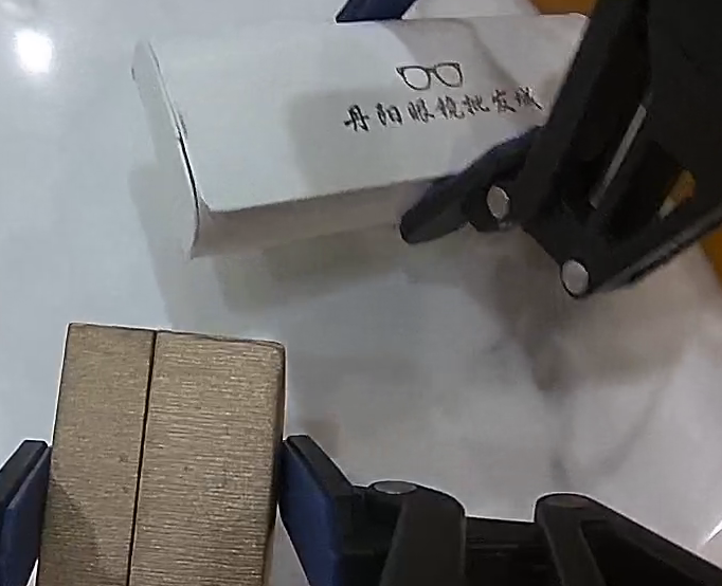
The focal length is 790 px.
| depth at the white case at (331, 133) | 173 mm. |
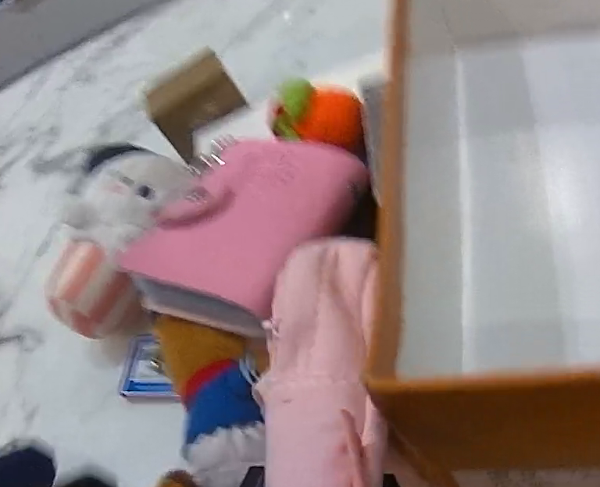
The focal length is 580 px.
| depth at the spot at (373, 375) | 118 mm. |
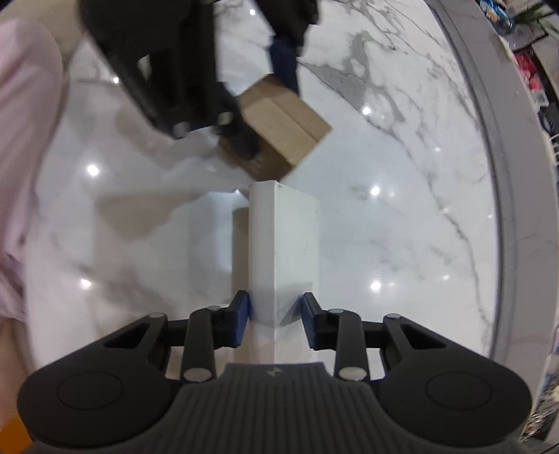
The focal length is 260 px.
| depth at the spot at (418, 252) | 244 mm. |
